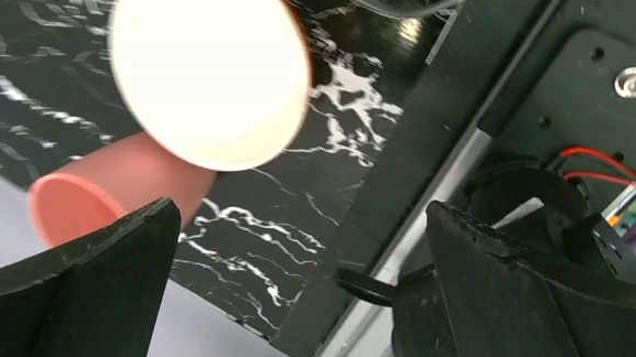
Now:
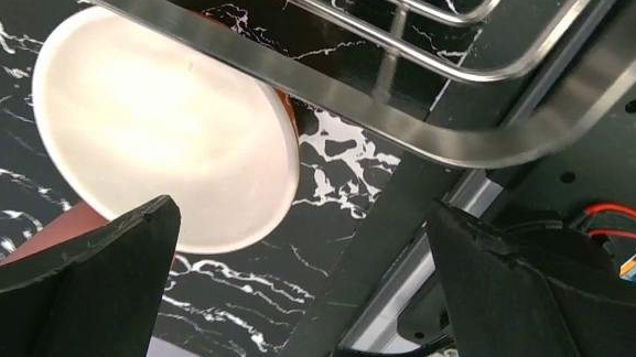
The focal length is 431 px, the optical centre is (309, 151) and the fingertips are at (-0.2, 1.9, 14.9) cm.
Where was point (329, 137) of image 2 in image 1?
[341, 87]
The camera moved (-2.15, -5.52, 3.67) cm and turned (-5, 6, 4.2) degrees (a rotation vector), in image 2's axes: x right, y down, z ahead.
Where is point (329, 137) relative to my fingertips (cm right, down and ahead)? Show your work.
Match in image 1: (341, 87)
Lens distortion: small
Without the rotation = (341, 87) rotated by (5, -6, -4.2) degrees = (290, 48)
Shift in y = 48 - 137 = -89 px
Pixels from centre = 48 - 151 = -103 px
Depth = (focal length * move down - pixels from centre * move ahead) / shift = (431 * (-5.52) - (-103) * 3.67) / (-89) = (-2379.12 - (-378.01)) / (-89) = -2001.11 / (-89) = 22.5 cm
Right of the camera = (x - centre x) * depth / focal length = (329 - 309) * 22.5 / 431 = 1.0 cm
Down from the camera = (y - centre y) * depth / focal length = (137 - 151) * 22.5 / 431 = -0.7 cm
From the fingertips = (right, down, depth) - fingertips = (1.0, -0.7, 22.5) - (-0.2, 1.9, 14.9) = (1.2, -2.6, 7.6) cm
Is that point where the fingertips would close? no
